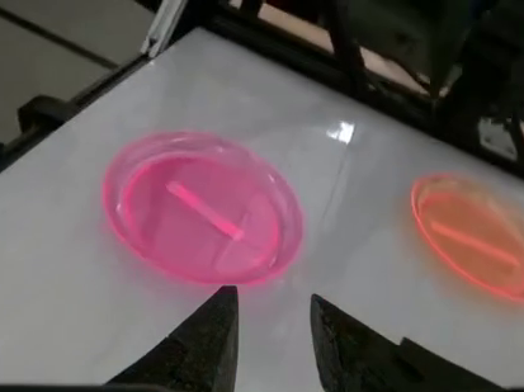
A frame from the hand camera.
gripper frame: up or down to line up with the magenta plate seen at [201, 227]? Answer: down
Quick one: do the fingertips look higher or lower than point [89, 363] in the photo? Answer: higher
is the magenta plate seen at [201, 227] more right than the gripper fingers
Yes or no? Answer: no
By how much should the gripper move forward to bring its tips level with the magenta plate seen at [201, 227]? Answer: 0.191 m
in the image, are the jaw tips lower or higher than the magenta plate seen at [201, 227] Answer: lower
